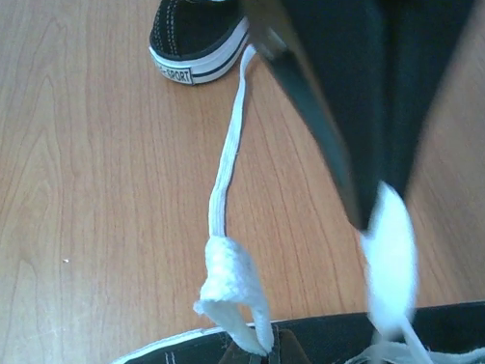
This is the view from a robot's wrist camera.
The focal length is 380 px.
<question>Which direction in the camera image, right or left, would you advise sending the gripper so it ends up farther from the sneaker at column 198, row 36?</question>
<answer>right</answer>
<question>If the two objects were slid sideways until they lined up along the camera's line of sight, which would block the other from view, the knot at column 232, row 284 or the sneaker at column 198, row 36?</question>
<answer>the knot</answer>
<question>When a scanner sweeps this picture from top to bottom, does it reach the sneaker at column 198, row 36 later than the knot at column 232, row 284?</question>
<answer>no</answer>
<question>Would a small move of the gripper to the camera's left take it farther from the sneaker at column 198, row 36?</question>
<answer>no</answer>
